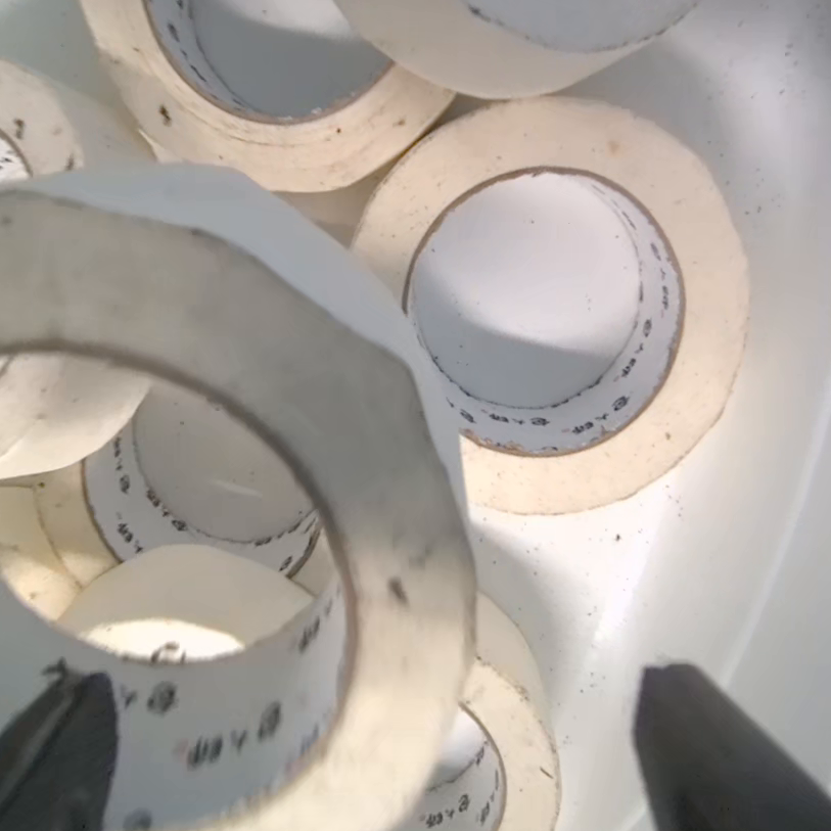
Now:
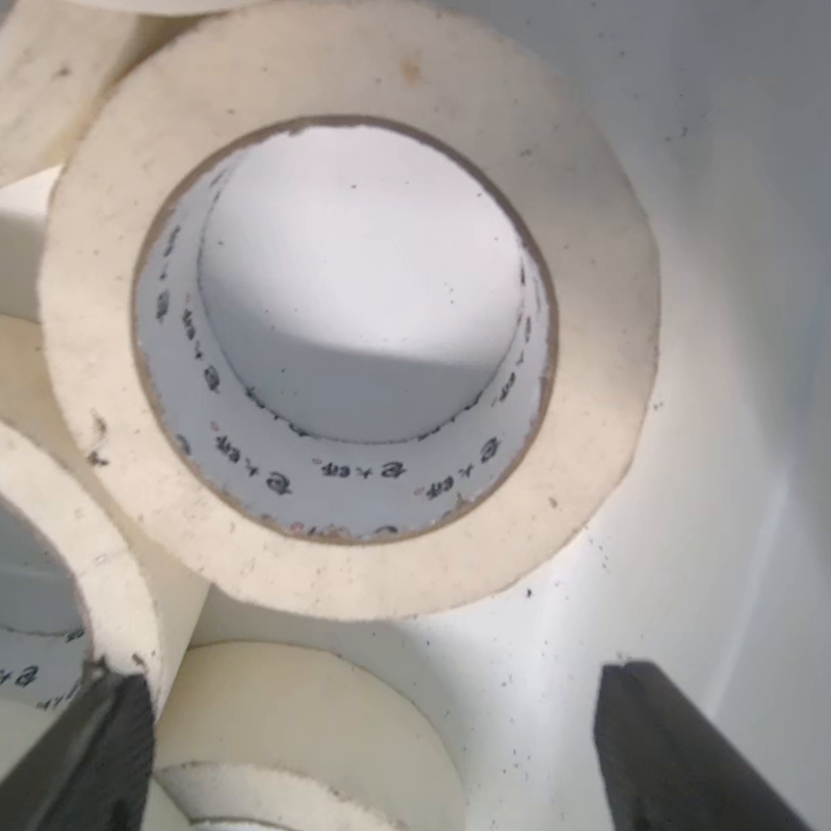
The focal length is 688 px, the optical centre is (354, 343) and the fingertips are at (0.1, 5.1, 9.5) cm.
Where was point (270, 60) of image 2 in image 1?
[529, 131]
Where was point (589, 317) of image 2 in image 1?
[704, 309]
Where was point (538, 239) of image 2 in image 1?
[678, 256]
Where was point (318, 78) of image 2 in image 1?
[557, 144]
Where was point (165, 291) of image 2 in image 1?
[414, 272]
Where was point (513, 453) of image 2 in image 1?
[641, 402]
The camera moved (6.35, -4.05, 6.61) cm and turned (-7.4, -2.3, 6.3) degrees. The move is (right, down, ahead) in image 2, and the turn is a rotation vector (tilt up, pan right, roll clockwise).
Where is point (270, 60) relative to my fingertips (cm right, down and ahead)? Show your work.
In image 1: (529, 131)
Lens distortion: small
Without the rotation = (529, 131) rotated by (7.4, 2.3, -6.3) degrees = (538, 5)
Disparity in x = 538 - 270 = 268 px
Pixels from centre = 538 - 354 = 184 px
Depth = (focal length * move right - pixels from centre * move ahead) / disparity = (688 * 6.35 - 184 * 6.61) / 268 = (4368.8 - 1216.24) / 268 = 3152.56 / 268 = 11.8 cm
Right of the camera ~ -1.4 cm
Down from the camera ~ -4.5 cm
From the fingertips = (right, down, depth) - fingertips = (-1.4, -4.5, 11.8) - (0.1, 5.1, 9.5) = (-1.5, -9.6, 2.3) cm
Is that point where the fingertips would close? no
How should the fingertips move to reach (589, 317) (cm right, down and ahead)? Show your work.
In image 1: (704, 309)
Lens distortion: small
Without the rotation = (704, 309) rotated by (7.4, 2.3, -6.3) degrees = (735, 176)
Disparity in x = 735 - 589 = 146 px
Pixels from centre = 735 - 354 = 381 px
Depth = (focal length * move right - pixels from centre * move ahead) / disparity = (688 * 6.35 - 381 * 6.61) / 146 = (4368.8 - 2518.41) / 146 = 1850.39 / 146 = 12.7 cm
Right of the camera = (x - centre x) * depth / focal length = (589 - 354) * 12.7 / 688 = 4.3 cm
Down from the camera = (y - centre y) * depth / focal length = (317 - 343) * 12.7 / 688 = -0.5 cm
From the fingertips = (right, down, depth) - fingertips = (4.3, -0.5, 12.7) - (0.1, 5.1, 9.5) = (4.2, -5.6, 3.2) cm
Is that point where the fingertips would close? no
